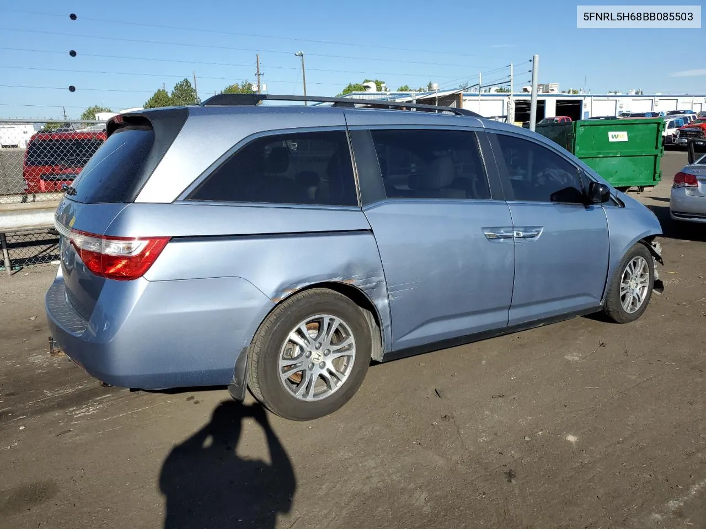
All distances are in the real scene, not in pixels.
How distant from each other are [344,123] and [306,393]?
5.58 ft

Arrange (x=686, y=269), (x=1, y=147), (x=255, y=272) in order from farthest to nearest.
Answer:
1. (x=1, y=147)
2. (x=686, y=269)
3. (x=255, y=272)

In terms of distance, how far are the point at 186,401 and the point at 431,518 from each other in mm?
1912

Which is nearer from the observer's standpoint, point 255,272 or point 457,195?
point 255,272

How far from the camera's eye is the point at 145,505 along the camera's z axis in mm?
2779

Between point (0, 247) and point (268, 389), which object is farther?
point (0, 247)

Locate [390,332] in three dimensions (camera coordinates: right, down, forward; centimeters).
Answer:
(24, 44, 369)

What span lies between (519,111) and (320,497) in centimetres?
4603

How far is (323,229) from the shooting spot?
3.34 meters

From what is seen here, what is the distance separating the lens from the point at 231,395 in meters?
3.33

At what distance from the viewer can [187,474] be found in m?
3.03

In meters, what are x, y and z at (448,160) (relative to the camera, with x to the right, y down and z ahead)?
(0.67, -0.73, 4.04)

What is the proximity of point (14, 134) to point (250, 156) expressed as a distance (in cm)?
1119

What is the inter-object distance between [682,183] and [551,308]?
20.1 feet

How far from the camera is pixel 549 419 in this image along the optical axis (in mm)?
3543

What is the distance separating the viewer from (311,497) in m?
2.83

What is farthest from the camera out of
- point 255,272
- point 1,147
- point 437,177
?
point 1,147

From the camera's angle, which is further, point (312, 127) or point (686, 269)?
point (686, 269)

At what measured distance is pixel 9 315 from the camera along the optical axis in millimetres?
5844

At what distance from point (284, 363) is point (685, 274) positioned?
19.1 ft

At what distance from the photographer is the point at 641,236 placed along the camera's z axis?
496cm

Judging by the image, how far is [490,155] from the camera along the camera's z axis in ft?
13.8

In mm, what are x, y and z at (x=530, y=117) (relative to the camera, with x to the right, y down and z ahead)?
(4114, -3412, 13234)
